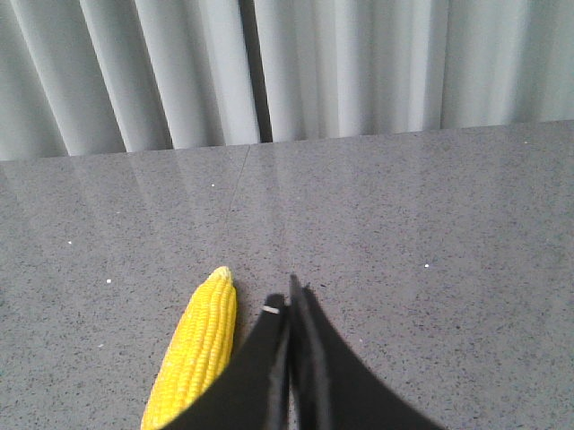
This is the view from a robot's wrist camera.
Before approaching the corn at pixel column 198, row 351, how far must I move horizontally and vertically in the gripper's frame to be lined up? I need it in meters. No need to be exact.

0.07 m to the left, 0.15 m down

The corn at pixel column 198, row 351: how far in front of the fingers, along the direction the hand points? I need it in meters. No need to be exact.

approximately 0.17 m

